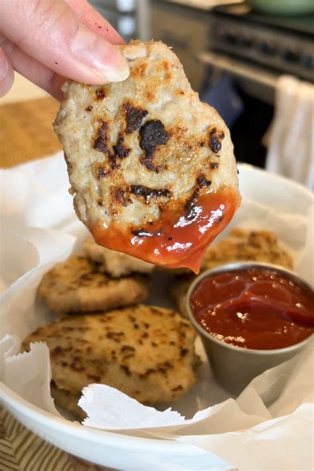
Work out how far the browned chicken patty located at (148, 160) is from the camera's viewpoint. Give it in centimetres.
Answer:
I'd estimate 20 cm.
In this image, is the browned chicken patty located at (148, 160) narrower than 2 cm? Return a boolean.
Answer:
false
